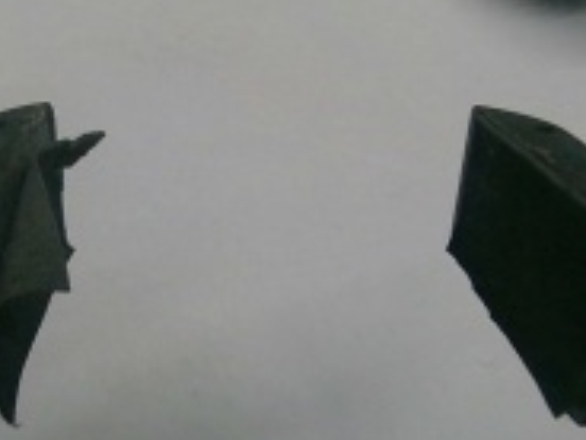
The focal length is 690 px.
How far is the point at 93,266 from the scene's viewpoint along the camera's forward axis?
0.160 metres

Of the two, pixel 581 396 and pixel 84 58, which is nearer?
pixel 581 396

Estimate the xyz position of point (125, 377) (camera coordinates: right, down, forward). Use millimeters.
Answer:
(-35, 33, 143)

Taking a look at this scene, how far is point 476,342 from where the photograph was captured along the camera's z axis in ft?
0.549

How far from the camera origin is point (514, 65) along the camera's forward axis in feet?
0.843

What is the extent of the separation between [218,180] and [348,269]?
0.044m

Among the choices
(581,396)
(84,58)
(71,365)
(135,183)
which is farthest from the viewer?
(84,58)

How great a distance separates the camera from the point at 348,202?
19.2cm

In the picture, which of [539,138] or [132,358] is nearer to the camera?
[539,138]

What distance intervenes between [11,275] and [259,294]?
0.279ft

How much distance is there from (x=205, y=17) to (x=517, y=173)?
0.173 meters

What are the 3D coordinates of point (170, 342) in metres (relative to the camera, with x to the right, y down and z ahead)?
(-0.027, 0.027, 0.151)

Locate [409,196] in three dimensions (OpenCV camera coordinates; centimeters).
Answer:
(3.2, -0.7, 19.8)

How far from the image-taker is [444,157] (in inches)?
8.38

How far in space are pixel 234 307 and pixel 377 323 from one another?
34mm

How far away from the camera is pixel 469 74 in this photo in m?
0.247

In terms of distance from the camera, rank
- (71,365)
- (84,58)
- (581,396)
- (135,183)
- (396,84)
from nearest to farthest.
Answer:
1. (581,396)
2. (71,365)
3. (135,183)
4. (84,58)
5. (396,84)

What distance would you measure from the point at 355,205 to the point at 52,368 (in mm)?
91

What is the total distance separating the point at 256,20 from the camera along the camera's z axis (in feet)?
0.816

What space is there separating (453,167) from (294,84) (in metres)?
0.057

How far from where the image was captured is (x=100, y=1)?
241 mm

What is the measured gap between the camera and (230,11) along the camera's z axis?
0.822ft

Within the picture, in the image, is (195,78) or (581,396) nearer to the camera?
(581,396)
